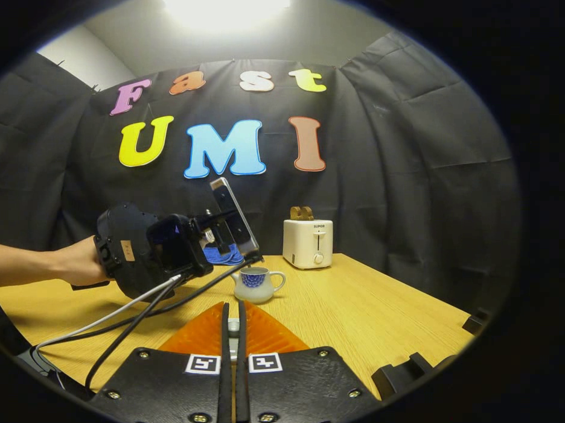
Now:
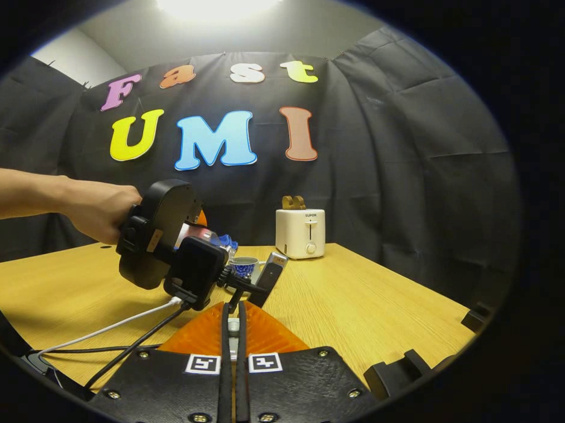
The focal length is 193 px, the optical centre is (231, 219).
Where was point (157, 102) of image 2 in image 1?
[166, 108]
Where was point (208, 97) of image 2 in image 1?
[218, 105]
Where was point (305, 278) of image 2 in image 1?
[313, 287]
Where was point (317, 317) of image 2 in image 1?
[326, 326]
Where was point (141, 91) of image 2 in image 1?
[151, 96]
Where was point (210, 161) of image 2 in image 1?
[219, 170]
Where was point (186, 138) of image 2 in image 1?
[196, 146]
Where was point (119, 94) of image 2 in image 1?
[129, 98]
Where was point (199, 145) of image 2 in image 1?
[209, 153]
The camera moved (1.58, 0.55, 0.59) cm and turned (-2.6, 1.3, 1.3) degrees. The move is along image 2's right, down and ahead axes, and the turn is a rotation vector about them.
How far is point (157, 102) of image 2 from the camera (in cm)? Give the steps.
Match in image 1: (166, 108)
Lens distortion: too large to triangulate
Depth ≈ 79.8 cm
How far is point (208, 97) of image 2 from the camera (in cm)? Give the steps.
Match in image 1: (218, 105)
Lens distortion: too large to triangulate
Depth ≈ 77.4 cm
